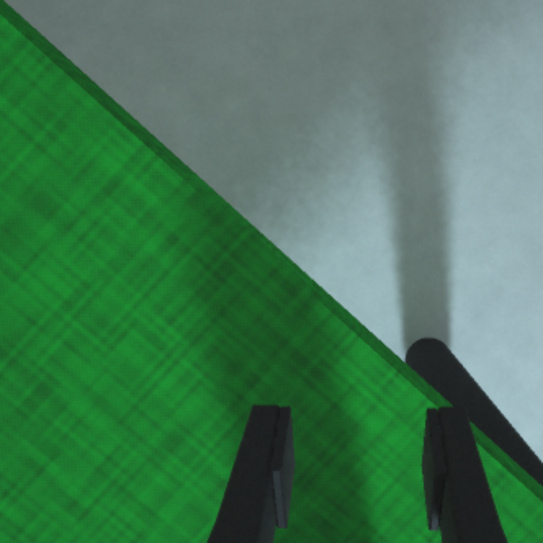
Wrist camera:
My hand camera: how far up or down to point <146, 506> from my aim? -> Down: 136 millimeters
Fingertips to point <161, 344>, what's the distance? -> 155 millimeters
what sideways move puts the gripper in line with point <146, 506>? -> Left: 99 millimeters
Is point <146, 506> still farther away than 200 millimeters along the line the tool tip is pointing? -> No
